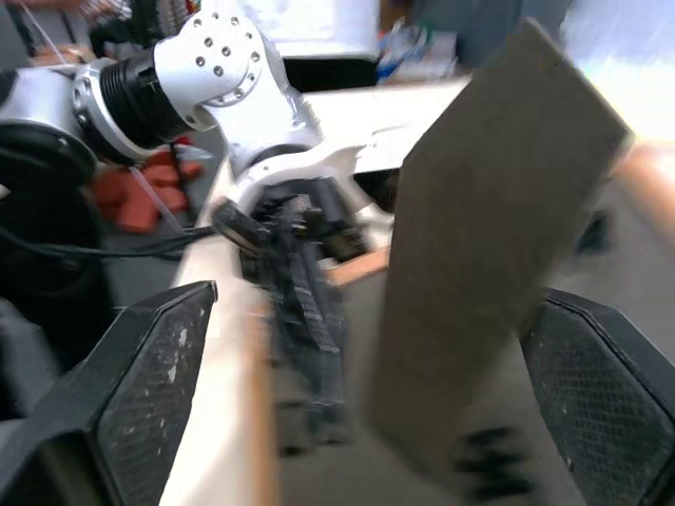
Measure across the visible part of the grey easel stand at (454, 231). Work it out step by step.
Physical span: about 3.6 cm
Edge pixels: (398, 199), (543, 282)
Span in the image = sqrt((543 - 398)^2 + (282 - 199)^2) = 167 px
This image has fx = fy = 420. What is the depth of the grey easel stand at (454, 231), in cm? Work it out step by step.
Depth = focal length * physical span / span in the image = 420 * 3.6 / 167 = 9.1 cm
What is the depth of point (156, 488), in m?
0.070
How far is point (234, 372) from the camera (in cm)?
23.7
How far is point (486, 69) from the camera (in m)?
0.081
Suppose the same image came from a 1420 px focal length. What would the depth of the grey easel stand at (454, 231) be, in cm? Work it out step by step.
Depth = focal length * physical span / span in the image = 1420 * 3.6 / 167 = 30.6 cm
